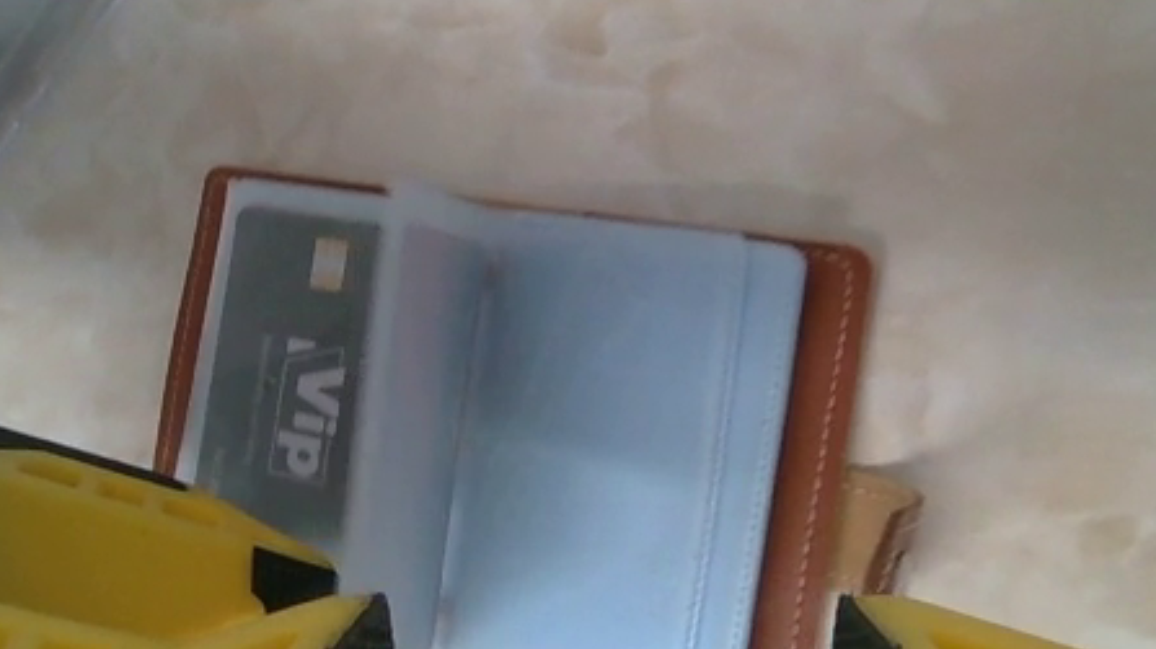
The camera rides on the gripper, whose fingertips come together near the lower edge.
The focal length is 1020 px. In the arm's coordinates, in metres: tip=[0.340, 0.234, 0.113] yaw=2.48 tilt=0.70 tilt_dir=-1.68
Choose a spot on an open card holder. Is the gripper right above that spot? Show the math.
Open card holder: pixel (554, 484)
Where the gripper would land: (828, 522)
Error right in the picture ≈ -0.052 m
Error up in the picture ≈ 0.005 m
Picture right, in the arm's axes = (cos(yaw), sin(yaw)) = (cos(2.48), sin(2.48)) = (-0.789, 0.614)
Picture up, in the arm's axes = (-sin(yaw), cos(yaw)) = (-0.614, -0.789)
Move = error right × picture right + error up × picture up = -0.052 × (-0.789, 0.614) + 0.005 × (-0.614, -0.789) = (0.038, -0.036) m
New position = tip + move = (0.340, 0.234) + (0.038, -0.036) = (0.378, 0.198) m
Distance to move = √(0.038² + (-0.036)²) = 0.052 m
Lined up (within 0.02 m)? 0.052 ≥ 0.02, so no
